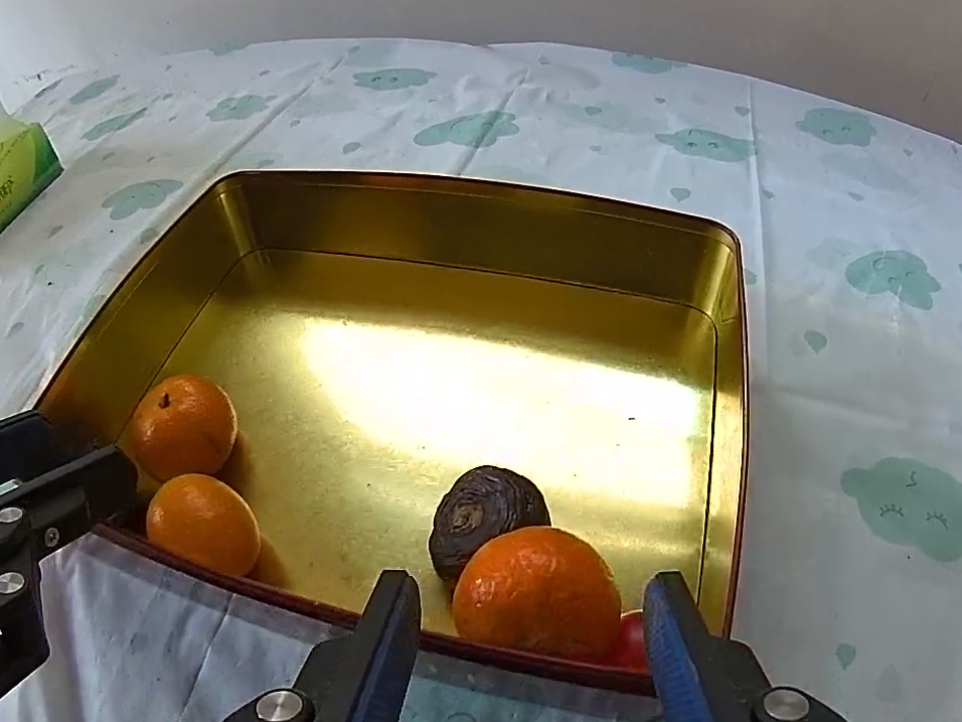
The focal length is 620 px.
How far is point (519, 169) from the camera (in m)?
0.34
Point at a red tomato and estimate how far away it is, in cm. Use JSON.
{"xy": [625, 647], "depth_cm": 14.9}
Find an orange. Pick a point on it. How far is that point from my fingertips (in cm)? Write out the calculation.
Where the fingertips would meet: pixel (535, 600), depth ≈ 12.9 cm
Orange: pixel (535, 588), depth ≈ 14.2 cm
Ahead = object depth − fingertip depth = 14.2 − 12.9 = 1.3 cm
Right of the fingertips ≈ 0.0 cm
Down from the fingertips ≈ 0.1 cm
Total distance = √(ahead² + right² + down²) = √(1.3² + 0.0² + 0.1²) = 1.3 cm
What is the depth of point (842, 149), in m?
0.37
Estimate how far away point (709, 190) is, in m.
0.33
